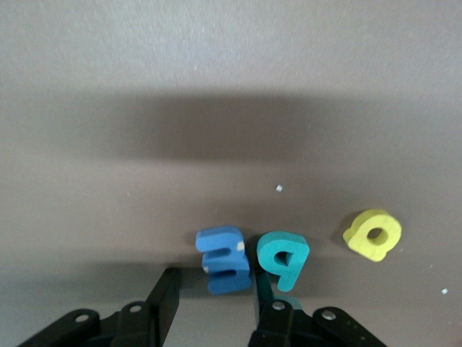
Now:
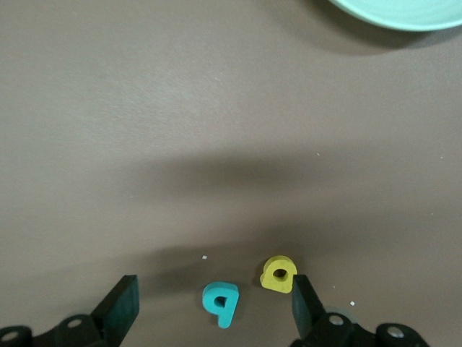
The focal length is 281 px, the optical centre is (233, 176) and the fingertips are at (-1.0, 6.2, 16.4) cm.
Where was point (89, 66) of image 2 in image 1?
out of view
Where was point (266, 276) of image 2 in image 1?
[357, 234]
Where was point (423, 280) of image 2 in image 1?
out of view
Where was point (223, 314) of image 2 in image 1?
[285, 274]
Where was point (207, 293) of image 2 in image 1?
[266, 245]
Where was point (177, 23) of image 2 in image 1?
out of view
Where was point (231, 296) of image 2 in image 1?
[298, 253]
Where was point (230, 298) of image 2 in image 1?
[297, 254]
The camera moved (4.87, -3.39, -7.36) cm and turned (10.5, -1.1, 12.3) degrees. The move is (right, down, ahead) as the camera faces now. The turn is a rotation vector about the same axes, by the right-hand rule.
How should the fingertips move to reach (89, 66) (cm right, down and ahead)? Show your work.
Same point in image 1: out of view, so can't triangulate
Depth by eye ~ 18.2 cm
Right of the camera ~ -9.5 cm
Down from the camera ~ -7.2 cm
Offset = (right, down, depth) - fingertips = (-9.5, -7.2, 18.2) - (-1.0, 6.2, 16.4) = (-8.5, -13.4, 1.8) cm
If I closed now, would that point be between the fingertips? no
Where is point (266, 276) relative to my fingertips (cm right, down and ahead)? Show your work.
Same point in image 1: (357, 234)
Lens distortion: small
With the camera's turn undone = (357, 234) rotated by (-10.5, 1.1, -12.3) degrees = (385, 260)
Parallax in x = 385 - 266 = 119 px
Pixels from centre = 385 - 233 = 152 px
Depth = (focal length * move right - pixels from centre * move ahead) / parallax = (281 * 4.87 - 152 * (-7.36)) / 119 = (1368.47 - (-1118.72)) / 119 = 2487.19 / 119 = 20.9 cm
Right of the camera = (x - centre x) * depth / focal length = (266 - 233) * 20.9 / 281 = 2.5 cm
Down from the camera = (y - centre y) * depth / focal length = (276 - 176) * 20.9 / 281 = 7.4 cm
Offset = (right, down, depth) - fingertips = (2.5, 7.4, 20.9) - (-1.0, 6.2, 16.4) = (3.5, 1.2, 4.5) cm
If I closed now, would that point be between the fingertips? no
